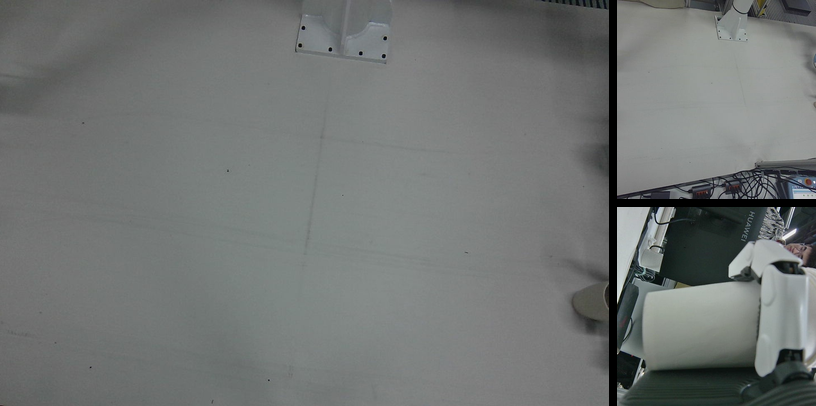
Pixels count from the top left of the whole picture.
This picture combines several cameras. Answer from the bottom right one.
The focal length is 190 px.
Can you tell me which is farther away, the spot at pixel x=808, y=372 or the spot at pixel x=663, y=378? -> the spot at pixel x=663, y=378
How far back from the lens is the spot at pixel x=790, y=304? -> around 0.085 metres
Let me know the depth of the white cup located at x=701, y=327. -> around 0.111 metres
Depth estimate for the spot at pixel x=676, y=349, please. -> around 0.112 metres
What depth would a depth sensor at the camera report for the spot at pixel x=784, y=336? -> around 0.085 metres
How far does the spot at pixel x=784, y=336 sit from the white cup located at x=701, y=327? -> around 0.046 metres
